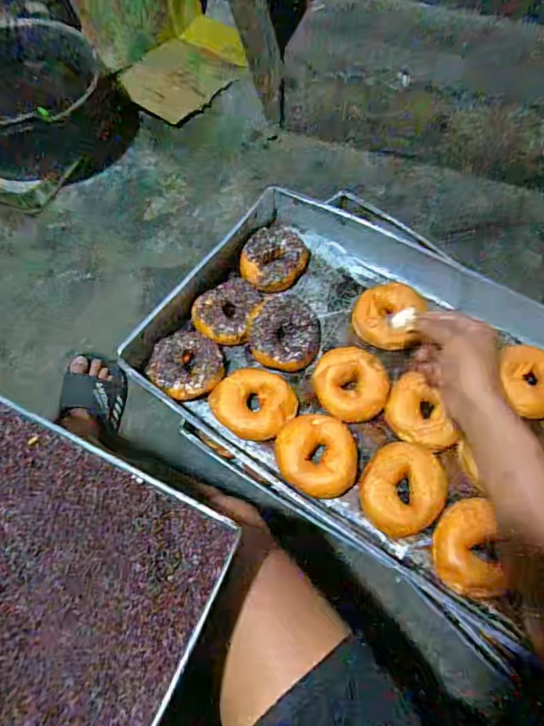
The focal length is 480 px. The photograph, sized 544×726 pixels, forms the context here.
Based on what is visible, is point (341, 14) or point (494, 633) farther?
point (341, 14)

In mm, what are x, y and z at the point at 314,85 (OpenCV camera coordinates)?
(106, -692, 1194)

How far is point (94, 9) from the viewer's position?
1.241 m

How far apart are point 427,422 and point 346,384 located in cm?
10.7

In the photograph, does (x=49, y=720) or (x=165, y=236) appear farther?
(x=165, y=236)

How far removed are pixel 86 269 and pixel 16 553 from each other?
0.776m

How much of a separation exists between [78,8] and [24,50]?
0.179 metres

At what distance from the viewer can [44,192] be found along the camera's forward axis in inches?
45.82

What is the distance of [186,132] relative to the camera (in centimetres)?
127.7

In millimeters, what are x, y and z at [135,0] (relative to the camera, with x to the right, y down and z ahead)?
(-362, -961, 1270)

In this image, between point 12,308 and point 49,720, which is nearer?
point 49,720

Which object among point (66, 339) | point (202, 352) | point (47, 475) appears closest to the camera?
point (47, 475)

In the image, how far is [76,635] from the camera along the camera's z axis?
0.418 meters

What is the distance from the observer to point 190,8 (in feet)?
4.381

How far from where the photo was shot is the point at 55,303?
1046 mm

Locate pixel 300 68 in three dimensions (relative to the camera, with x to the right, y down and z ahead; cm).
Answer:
(7.0, -72.8, 118.6)

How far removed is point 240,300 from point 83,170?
0.781 metres

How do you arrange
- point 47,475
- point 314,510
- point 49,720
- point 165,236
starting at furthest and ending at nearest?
1. point 165,236
2. point 314,510
3. point 47,475
4. point 49,720

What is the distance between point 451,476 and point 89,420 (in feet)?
1.974

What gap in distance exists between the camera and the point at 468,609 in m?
0.503

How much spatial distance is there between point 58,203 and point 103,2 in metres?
0.559

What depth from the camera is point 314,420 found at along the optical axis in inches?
23.32

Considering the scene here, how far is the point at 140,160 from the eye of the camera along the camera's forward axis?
1235 millimetres
